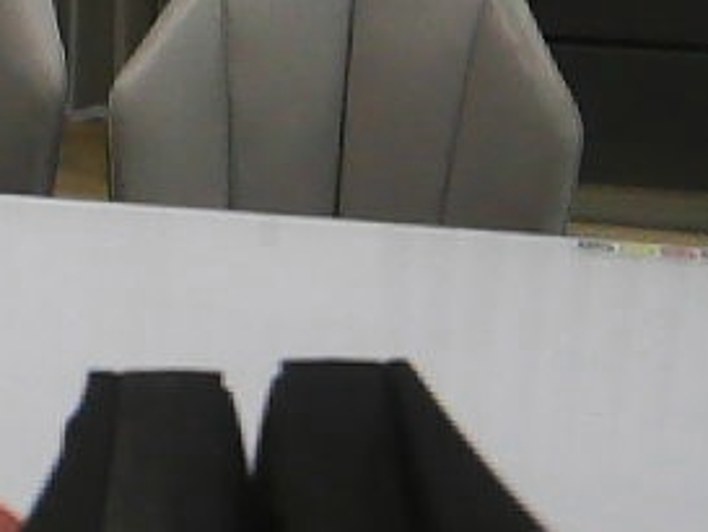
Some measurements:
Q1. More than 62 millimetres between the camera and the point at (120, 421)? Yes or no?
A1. yes

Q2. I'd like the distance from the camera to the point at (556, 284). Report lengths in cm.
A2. It's roughly 84.9 centimetres from the lens.

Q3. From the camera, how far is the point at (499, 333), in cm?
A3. Depth: 76.5 centimetres.

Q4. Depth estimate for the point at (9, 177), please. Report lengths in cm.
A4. Around 130.0 centimetres.

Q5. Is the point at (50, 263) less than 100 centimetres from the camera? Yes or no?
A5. yes

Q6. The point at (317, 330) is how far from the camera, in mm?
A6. It's 747 millimetres away.

